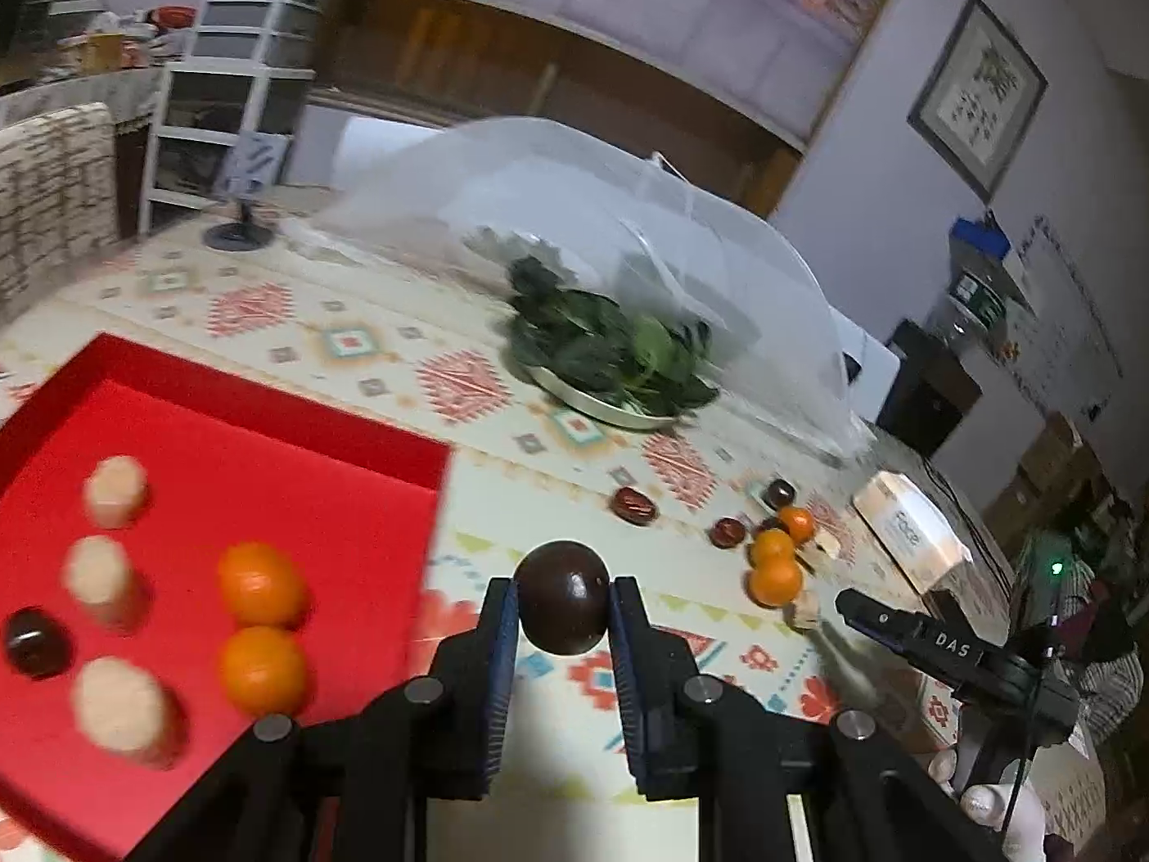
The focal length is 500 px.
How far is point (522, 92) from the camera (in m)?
1.21
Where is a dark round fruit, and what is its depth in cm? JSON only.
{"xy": [562, 599], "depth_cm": 11.5}
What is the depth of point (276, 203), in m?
0.48
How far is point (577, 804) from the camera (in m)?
0.17
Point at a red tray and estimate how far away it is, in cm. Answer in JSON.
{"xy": [183, 397], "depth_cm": 21.9}
